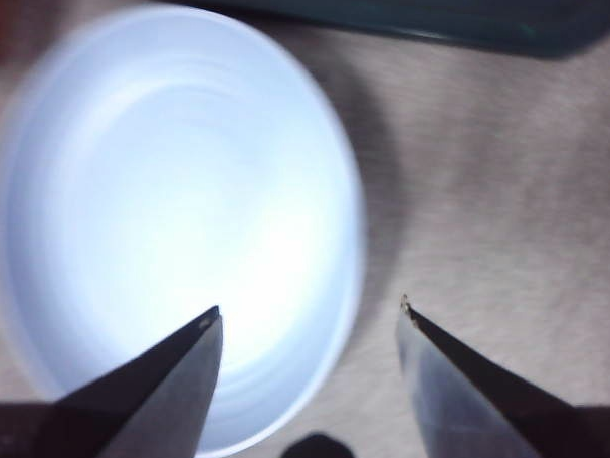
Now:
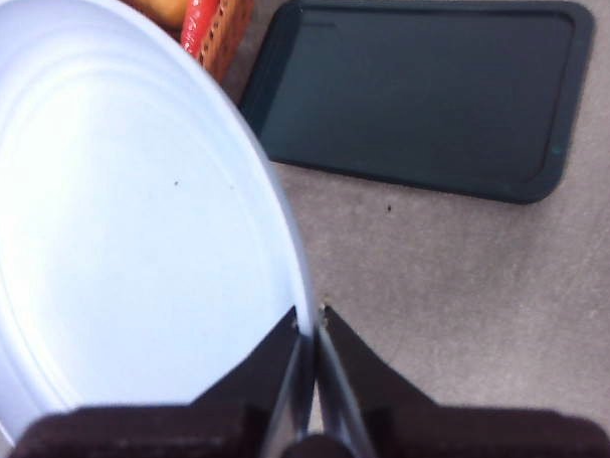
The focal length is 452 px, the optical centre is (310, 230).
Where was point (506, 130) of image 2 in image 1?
out of view
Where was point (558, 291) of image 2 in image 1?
[598, 225]
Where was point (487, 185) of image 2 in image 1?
[490, 26]
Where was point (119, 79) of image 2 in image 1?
out of view
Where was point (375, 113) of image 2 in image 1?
out of view
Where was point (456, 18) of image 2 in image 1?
out of view
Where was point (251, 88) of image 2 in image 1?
out of view
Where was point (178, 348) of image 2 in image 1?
out of view
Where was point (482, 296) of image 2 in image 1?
[467, 233]
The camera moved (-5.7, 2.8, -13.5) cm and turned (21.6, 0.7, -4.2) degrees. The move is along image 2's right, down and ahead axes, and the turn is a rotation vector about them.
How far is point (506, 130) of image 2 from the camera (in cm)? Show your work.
In image 1: out of view, so can't triangulate
Estimated depth ≈ 32.8 cm
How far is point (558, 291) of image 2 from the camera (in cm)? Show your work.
In image 1: (598, 225)
Lens distortion: small
With the camera's turn undone = (598, 225) rotated by (-21.6, -0.7, 4.2) degrees = (606, 426)
Shift in y = 426 − 291 = 135 px
Pixels from centre = 426 − 230 = 196 px
Depth = (focal length × move down − pixels from centre × move ahead) / shift = (452 × 2.8 − 196 × (-13.5)) / 135 = (1265.6 − (-2646)) / 135 = 3911.6 / 135 = 29.0 cm
